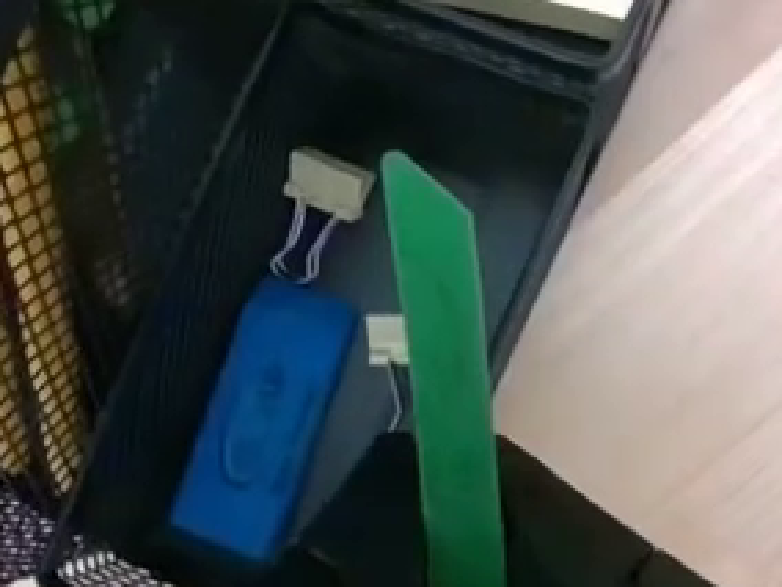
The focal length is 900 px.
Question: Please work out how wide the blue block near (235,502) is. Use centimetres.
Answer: 2.1 cm.

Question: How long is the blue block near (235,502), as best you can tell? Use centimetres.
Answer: 5.0 cm.

